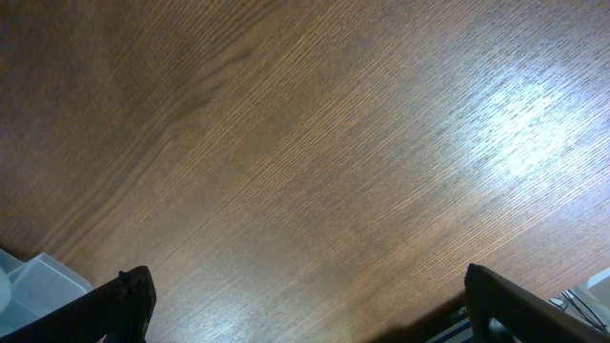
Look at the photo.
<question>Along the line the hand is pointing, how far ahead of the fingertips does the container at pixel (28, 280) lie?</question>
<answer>15.9cm</answer>
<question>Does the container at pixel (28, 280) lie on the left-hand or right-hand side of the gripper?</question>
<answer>left</answer>
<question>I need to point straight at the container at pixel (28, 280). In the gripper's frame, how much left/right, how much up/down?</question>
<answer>27.5cm to the left, 15.7cm down</answer>
